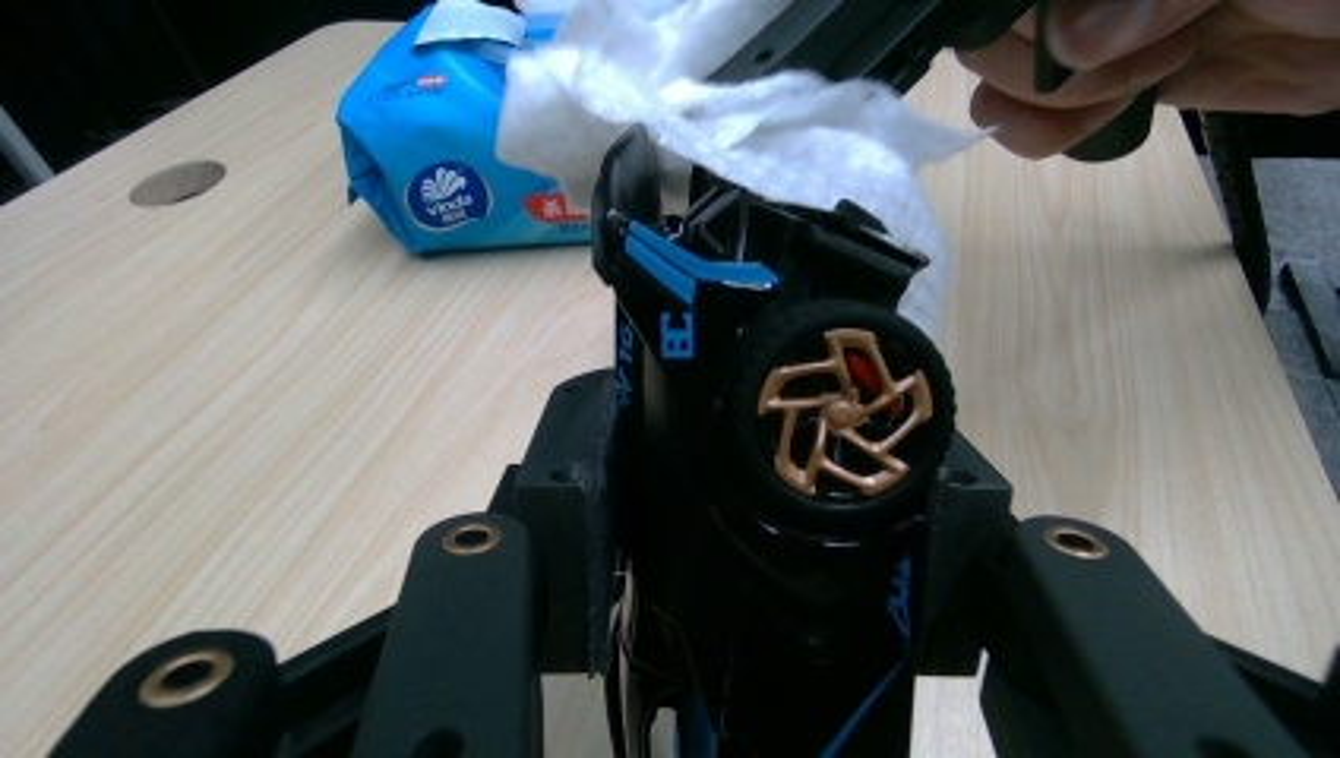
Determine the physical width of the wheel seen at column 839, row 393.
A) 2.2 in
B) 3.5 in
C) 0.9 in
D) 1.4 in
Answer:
C
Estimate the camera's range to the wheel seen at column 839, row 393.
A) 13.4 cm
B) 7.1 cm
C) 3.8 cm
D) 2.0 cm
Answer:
B
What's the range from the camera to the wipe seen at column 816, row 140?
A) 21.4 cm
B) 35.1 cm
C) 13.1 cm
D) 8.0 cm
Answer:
D
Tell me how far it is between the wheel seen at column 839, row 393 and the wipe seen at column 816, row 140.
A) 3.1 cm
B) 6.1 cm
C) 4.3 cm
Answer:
A
